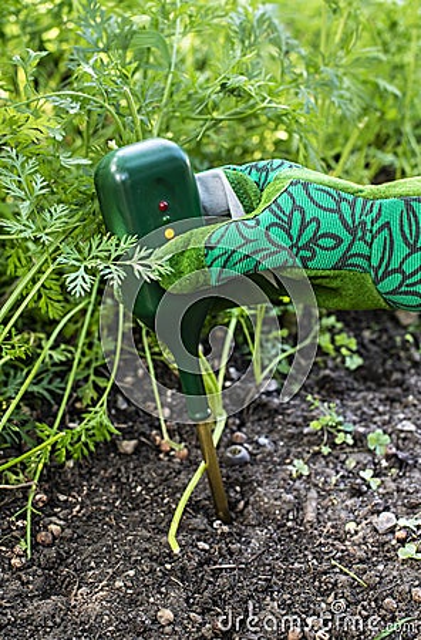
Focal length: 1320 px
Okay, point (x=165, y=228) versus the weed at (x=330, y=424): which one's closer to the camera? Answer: Point (x=165, y=228)
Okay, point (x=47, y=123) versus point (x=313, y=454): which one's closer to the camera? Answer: Point (x=47, y=123)
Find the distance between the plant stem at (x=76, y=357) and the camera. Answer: 92.9 cm
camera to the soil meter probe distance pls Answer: 81.9 cm
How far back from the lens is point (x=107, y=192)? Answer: 81.4 cm
